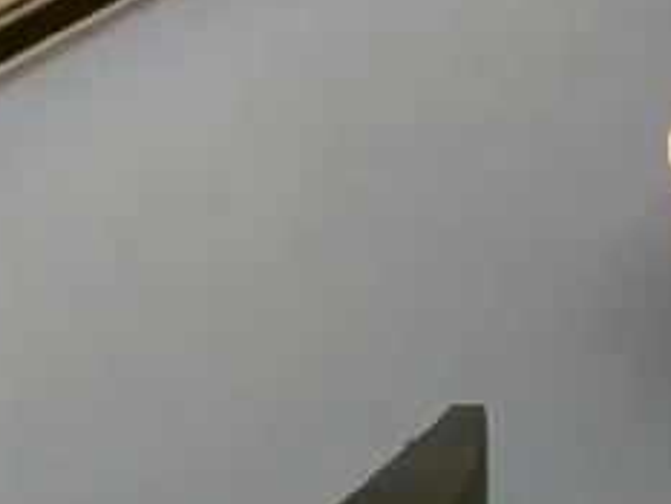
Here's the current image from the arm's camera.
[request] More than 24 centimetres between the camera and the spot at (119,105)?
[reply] Yep.
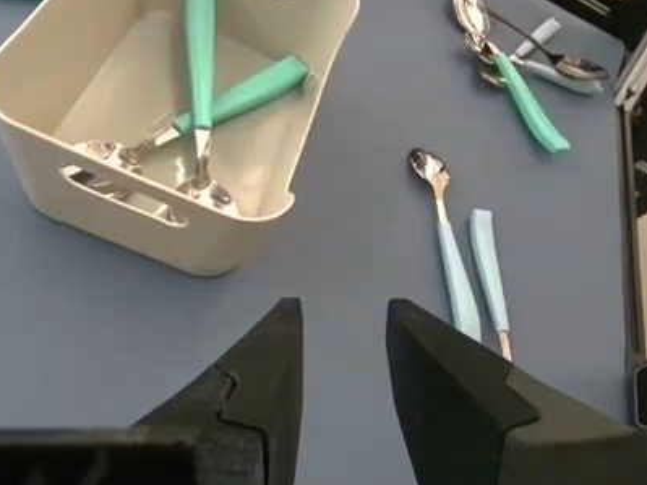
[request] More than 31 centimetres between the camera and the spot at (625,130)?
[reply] Yep.
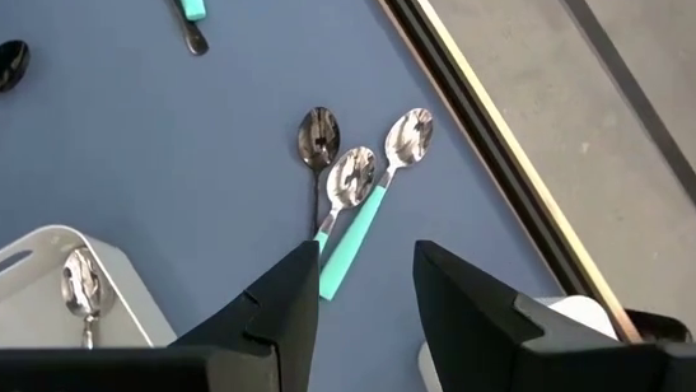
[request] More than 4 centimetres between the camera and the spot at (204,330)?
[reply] Yep.
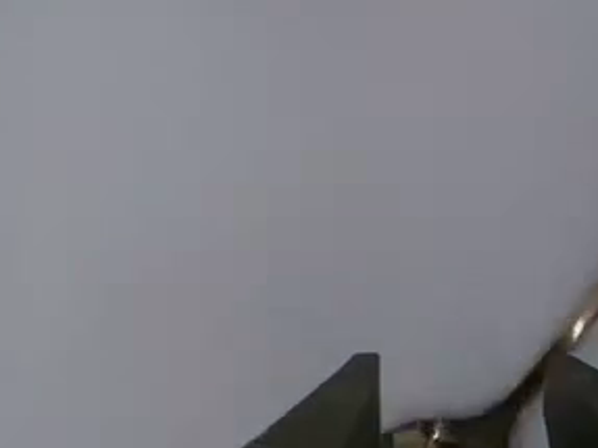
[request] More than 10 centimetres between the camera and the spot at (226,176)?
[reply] Yep.
